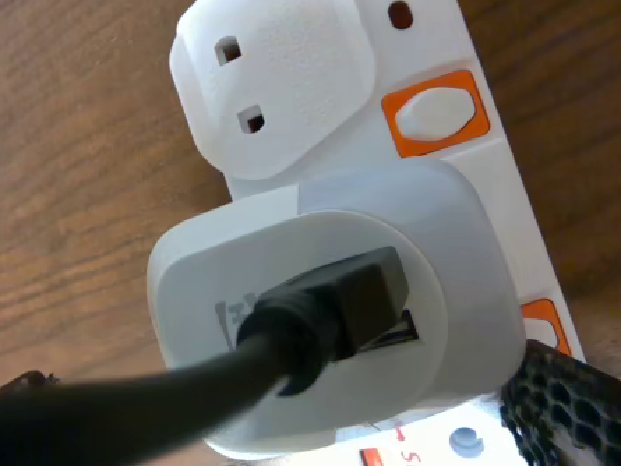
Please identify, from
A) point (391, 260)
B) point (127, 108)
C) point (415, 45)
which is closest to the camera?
point (391, 260)

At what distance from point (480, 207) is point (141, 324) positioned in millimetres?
121

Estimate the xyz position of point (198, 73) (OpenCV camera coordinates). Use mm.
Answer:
(-28, -40, 110)

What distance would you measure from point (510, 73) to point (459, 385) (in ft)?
0.27

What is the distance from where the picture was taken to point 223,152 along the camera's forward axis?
0.11m

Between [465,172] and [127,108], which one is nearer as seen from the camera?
[465,172]

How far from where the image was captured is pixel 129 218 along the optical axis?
0.496 ft

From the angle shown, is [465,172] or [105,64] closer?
[465,172]

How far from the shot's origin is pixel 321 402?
0.08m

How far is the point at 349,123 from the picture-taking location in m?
0.10

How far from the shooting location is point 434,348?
0.242 ft

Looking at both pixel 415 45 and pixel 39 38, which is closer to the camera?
pixel 415 45

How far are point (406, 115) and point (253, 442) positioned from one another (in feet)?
0.25

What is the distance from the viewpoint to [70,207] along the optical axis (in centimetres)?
15.7

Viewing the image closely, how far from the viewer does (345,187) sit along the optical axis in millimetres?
81

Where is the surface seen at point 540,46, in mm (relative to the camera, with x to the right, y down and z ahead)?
(57, -47, 119)

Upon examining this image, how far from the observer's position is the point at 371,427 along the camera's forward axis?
80mm

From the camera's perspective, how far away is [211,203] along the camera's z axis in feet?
0.47

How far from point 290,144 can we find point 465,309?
0.182 feet

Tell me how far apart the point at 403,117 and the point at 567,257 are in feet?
0.19

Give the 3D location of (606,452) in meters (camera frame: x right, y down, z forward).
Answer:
(0.041, 0.030, 0.066)

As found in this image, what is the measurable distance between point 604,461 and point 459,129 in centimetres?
6.7

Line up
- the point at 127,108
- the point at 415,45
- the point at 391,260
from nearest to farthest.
1. the point at 391,260
2. the point at 415,45
3. the point at 127,108
